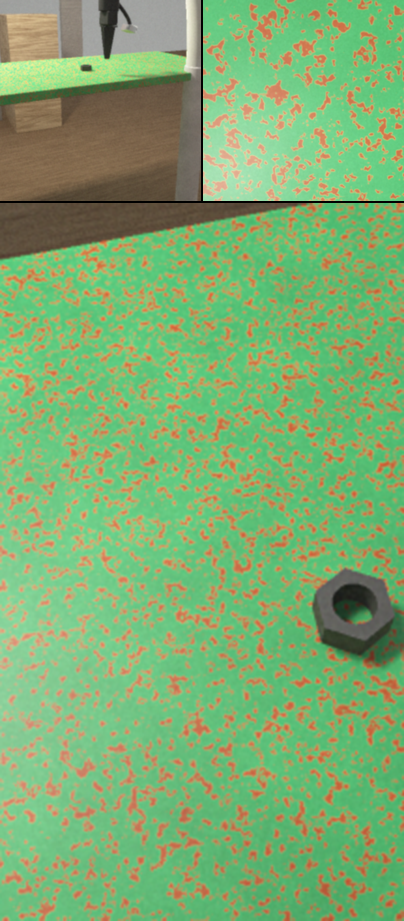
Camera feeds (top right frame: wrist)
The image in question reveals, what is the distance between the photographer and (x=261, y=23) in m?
0.144

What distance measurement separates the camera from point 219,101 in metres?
0.156

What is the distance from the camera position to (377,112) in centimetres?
14.8

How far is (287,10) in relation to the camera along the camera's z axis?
141mm

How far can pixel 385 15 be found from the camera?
135 millimetres
